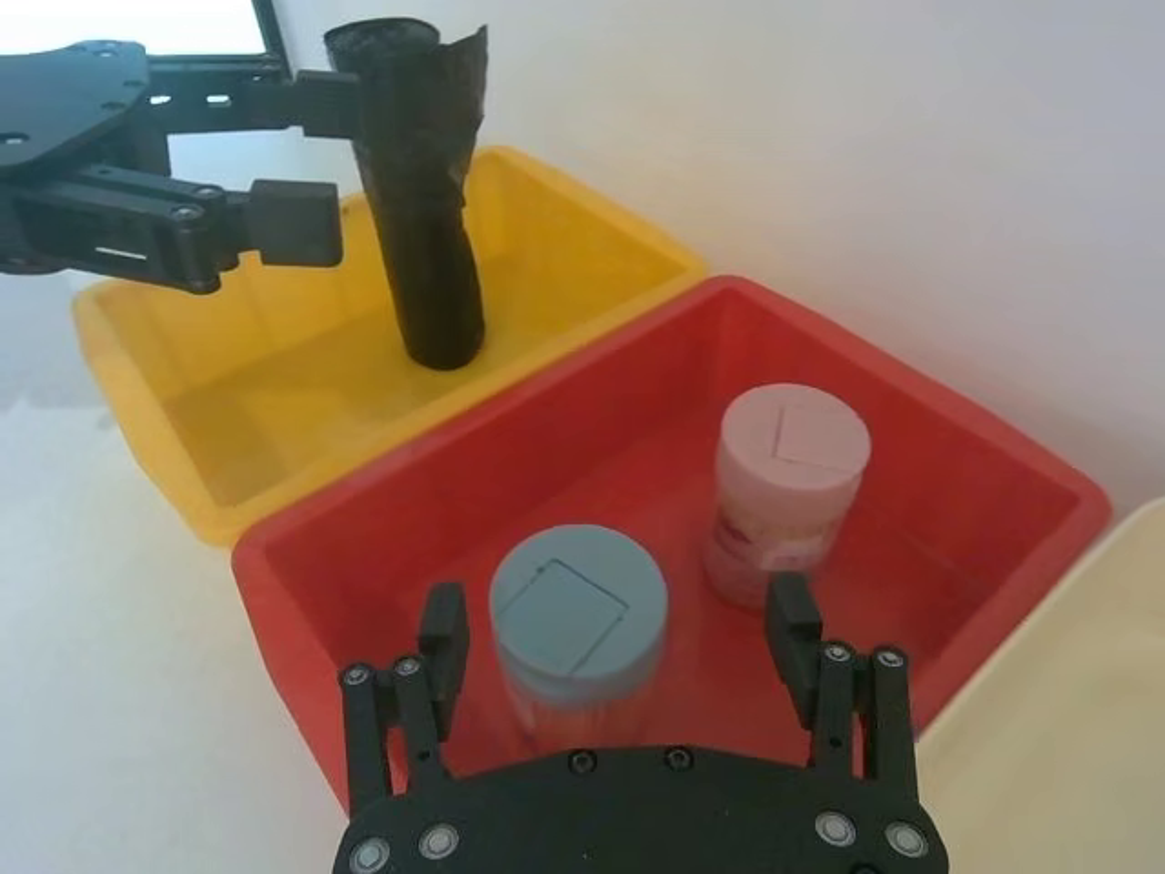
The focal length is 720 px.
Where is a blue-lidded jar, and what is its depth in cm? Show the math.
Position in the image: (577, 634)
Edge pixels: (496, 643), (663, 628)
Apparent size = sqrt((663 - 496)^2 + (643 - 628)^2) = 168 px
Actual size ≈ 4.5 cm
Depth = focal length * actual size / apparent size = 720 * 4.5 / 168 = 19.3 cm
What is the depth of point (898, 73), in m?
0.300
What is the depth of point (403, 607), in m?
0.285
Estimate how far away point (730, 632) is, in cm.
27.8
